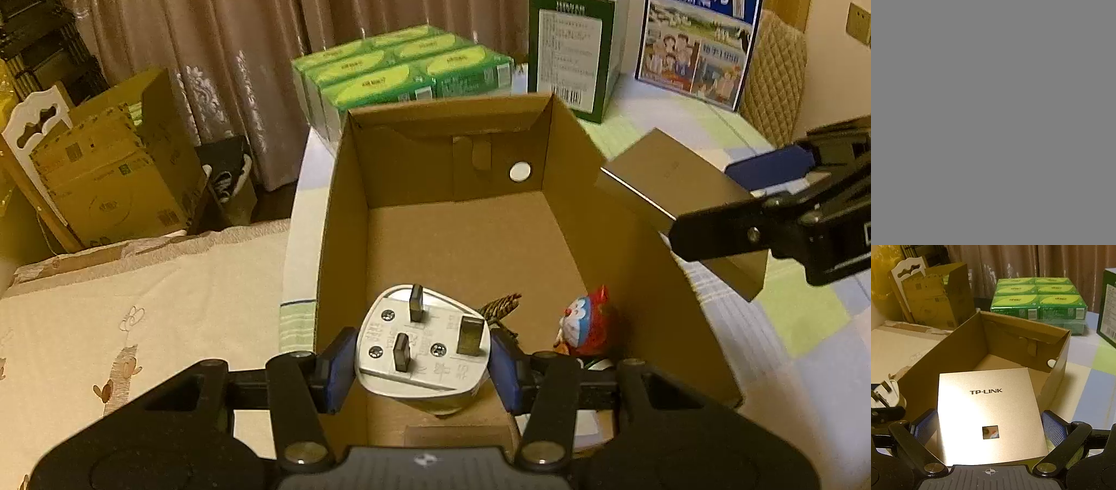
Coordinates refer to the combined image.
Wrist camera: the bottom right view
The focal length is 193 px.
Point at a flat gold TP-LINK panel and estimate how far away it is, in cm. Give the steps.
Position in the image: (987, 409)
Edge pixels: (938, 421), (1039, 413)
Span in pixels = sqrt((1039 - 938)^2 + (421 - 413)^2) = 101 px
Physical span: about 7.5 cm
Depth = focal length * physical span / span in pixels = 193 * 7.5 / 101 = 14.3 cm
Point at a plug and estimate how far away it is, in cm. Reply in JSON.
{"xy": [890, 395], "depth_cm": 22.1}
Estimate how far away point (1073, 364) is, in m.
0.442
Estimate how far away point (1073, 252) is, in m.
1.133
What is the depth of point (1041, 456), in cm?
11.7
